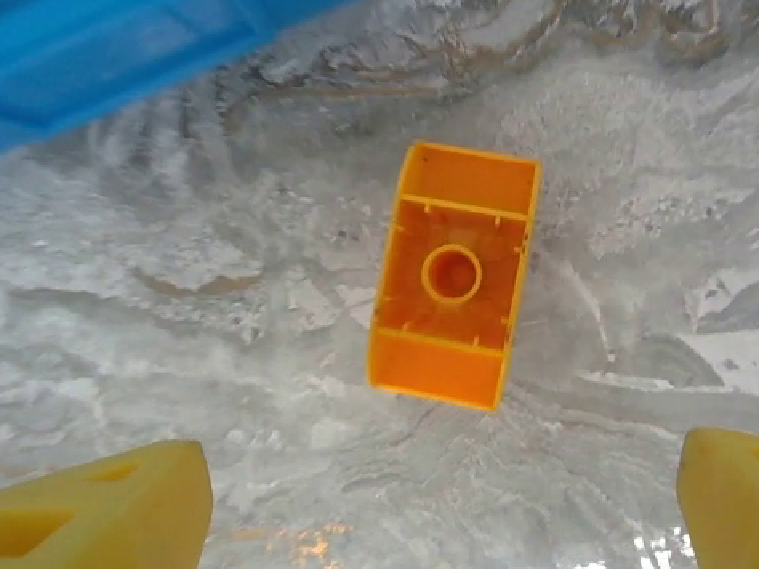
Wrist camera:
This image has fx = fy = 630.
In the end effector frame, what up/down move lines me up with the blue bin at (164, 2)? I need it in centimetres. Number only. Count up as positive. +5.8
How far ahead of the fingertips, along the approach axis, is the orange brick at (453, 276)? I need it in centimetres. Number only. 5.5
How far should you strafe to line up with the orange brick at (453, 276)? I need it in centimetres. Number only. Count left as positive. -0.3
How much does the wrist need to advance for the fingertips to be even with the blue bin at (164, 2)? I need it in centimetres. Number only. 7.6
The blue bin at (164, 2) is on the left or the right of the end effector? left
